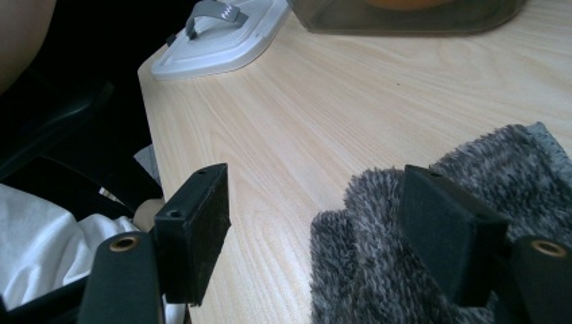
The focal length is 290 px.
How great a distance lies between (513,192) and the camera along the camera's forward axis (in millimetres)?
111

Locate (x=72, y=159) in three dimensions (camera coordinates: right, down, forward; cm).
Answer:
(-33.8, -0.3, 46.1)

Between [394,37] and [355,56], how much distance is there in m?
0.03

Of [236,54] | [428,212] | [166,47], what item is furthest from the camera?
[166,47]

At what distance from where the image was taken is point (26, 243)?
307 mm

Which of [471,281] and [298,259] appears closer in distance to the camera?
[471,281]

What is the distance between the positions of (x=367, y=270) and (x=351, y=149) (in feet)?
0.34

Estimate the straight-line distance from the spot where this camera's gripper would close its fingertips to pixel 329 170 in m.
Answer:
0.09

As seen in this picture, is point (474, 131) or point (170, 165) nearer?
point (474, 131)

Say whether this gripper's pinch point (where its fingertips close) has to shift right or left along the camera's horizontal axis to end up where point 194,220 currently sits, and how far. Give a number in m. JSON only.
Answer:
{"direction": "left", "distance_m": 0.031}

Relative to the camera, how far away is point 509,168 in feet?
0.37

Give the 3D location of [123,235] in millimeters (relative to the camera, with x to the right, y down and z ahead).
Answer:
(-38, 17, 69)

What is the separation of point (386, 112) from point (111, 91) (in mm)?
393

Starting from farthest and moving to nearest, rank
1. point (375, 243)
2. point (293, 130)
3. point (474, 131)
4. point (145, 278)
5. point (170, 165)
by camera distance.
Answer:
1. point (170, 165)
2. point (293, 130)
3. point (474, 131)
4. point (375, 243)
5. point (145, 278)

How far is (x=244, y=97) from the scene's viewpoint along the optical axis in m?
0.30

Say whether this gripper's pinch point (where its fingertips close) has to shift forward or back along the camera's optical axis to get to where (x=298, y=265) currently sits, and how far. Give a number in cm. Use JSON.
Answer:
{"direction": "forward", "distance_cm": 5.5}

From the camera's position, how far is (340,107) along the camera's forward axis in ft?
0.73

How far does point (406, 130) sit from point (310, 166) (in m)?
0.07

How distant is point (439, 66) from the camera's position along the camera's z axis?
0.20 m

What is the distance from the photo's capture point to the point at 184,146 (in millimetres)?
304

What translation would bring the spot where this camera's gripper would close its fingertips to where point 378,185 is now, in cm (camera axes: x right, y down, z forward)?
(3.2, 0.4, 1.7)

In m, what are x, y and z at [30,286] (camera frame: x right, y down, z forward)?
(-0.237, 0.116, 0.271)

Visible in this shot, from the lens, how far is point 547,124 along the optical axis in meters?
0.14

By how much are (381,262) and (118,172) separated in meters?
0.51

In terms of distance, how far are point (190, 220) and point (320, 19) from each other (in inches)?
11.88

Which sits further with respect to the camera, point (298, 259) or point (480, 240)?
point (298, 259)

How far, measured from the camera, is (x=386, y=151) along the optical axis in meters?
0.18
